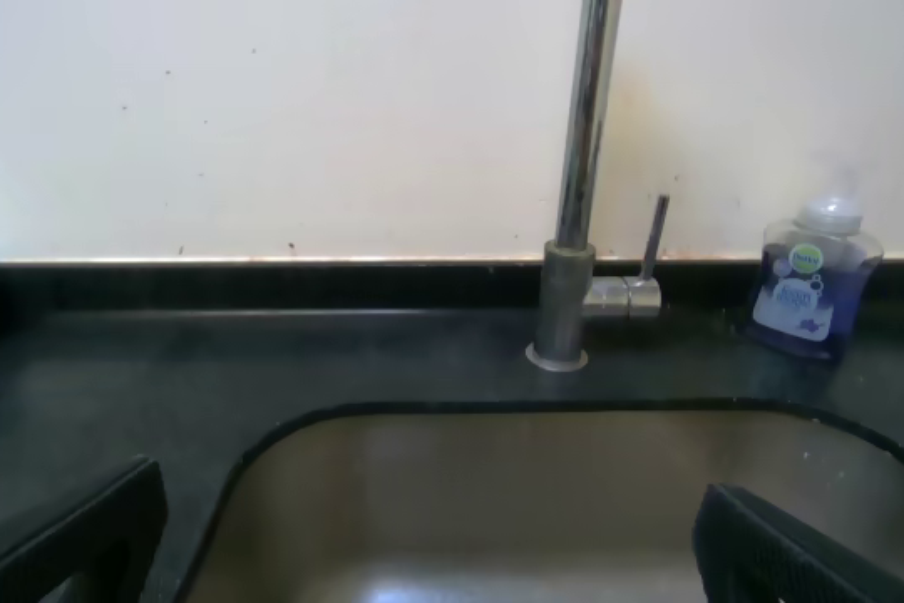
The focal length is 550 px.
[request] To make the soap bottle located at [809, 277]'s bounding box enclose the tap located at [580, 185] as well, do you extend it on the left or right side?
[reply] Left
[request] If something struck the soap bottle located at [809, 277] on its left as seen in the photo, would the soap bottle located at [809, 277] move toward the middle or the edge of the frame?
[reply] The edge
